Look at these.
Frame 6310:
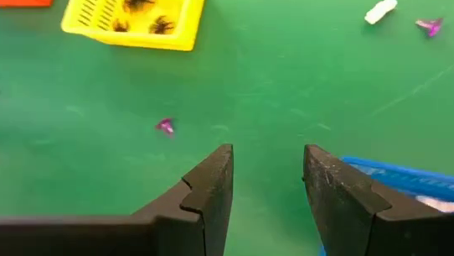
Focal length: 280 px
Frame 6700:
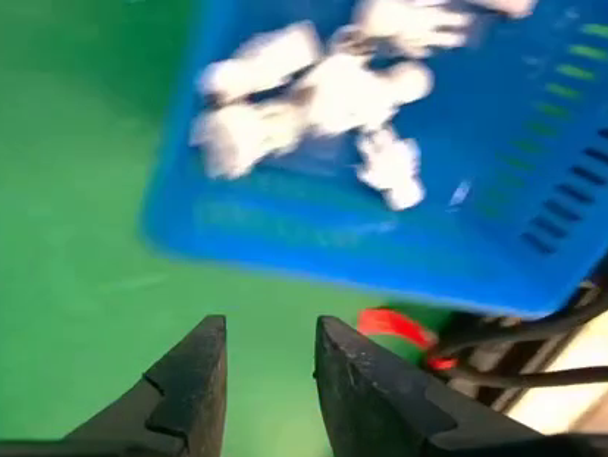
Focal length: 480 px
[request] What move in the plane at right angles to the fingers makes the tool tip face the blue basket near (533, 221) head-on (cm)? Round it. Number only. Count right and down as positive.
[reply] (10, -1)
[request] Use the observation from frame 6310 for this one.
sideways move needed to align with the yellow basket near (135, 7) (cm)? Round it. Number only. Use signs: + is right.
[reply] -16
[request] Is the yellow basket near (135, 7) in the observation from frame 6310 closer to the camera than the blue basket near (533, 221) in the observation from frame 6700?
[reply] Nope
